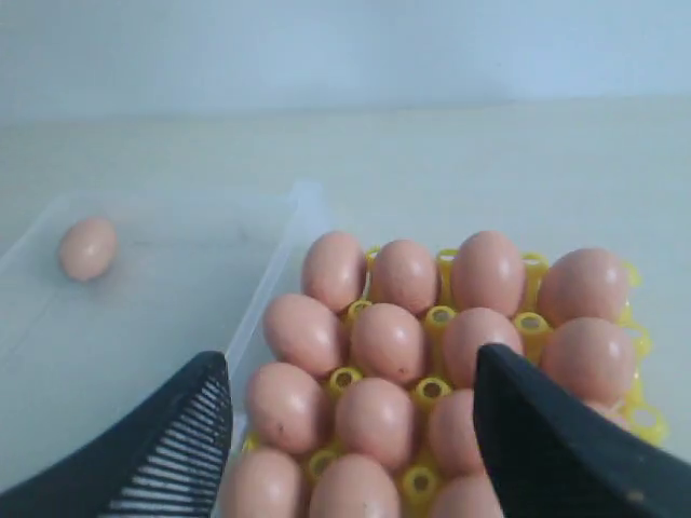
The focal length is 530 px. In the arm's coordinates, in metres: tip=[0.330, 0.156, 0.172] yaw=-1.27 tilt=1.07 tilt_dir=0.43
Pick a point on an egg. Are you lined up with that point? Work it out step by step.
Egg: pixel (488, 267)
Spot straight below the gripper: below the picture
Offset right in the picture ≈ 0.053 m
Offset up in the picture ≈ 0.126 m
Picture right, in the arm's axes = (cos(yaw), sin(yaw)) = (cos(-1.27), sin(-1.27)) = (0.296, -0.955)
Picture up, in the arm's axes = (-sin(yaw), cos(yaw)) = (0.955, 0.296)
Move = offset right * picture right + offset up * picture up = 0.053 * (0.296, -0.955) + 0.126 * (0.955, 0.296) = (0.136, -0.013) m
Goal = tip + move = (0.330, 0.156) + (0.136, -0.013) = (0.466, 0.143) m
Distance to move = sqrt(0.136^2 + (-0.013)^2) = 0.137 m
Lined up (within 0.02 m)? 0.137 >= 0.02, so no
